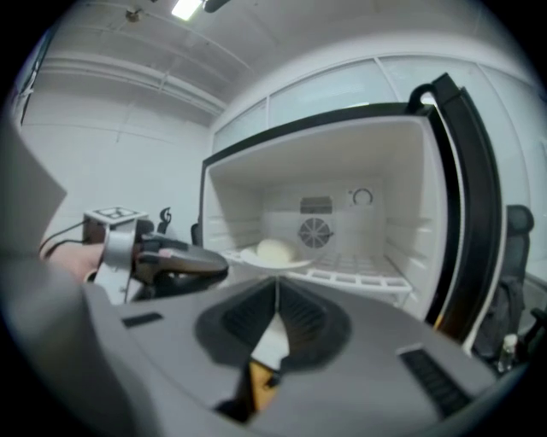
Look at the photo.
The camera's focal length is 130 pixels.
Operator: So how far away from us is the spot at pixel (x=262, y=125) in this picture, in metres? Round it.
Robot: 1.10
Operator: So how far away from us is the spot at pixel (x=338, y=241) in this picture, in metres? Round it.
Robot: 0.30
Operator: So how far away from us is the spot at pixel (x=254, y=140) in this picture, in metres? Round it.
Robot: 0.18
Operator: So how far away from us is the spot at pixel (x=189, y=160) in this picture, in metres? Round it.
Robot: 1.61
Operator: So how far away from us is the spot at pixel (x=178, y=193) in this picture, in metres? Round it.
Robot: 1.50
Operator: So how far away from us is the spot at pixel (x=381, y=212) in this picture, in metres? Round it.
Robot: 0.24
